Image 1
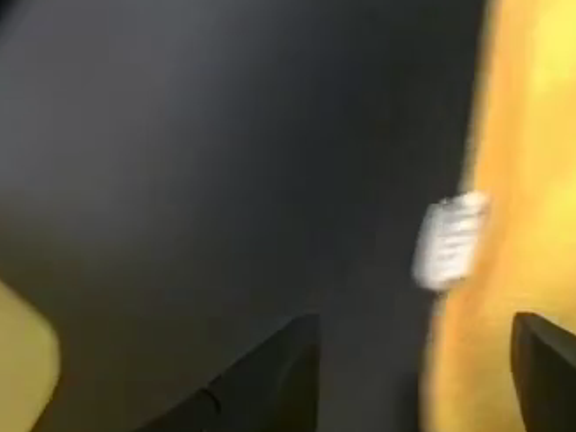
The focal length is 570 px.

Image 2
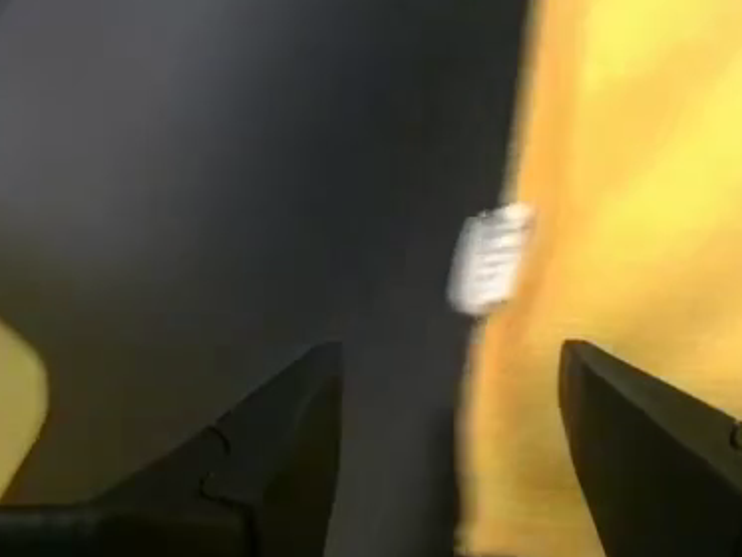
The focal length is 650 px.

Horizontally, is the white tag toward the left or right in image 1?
right
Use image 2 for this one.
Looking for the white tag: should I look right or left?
right
